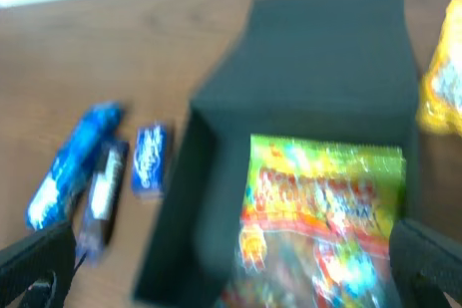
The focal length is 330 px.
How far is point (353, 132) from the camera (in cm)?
29.2
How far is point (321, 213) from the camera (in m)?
0.289
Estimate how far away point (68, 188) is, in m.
0.379
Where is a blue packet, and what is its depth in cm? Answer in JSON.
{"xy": [52, 204], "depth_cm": 36.7}
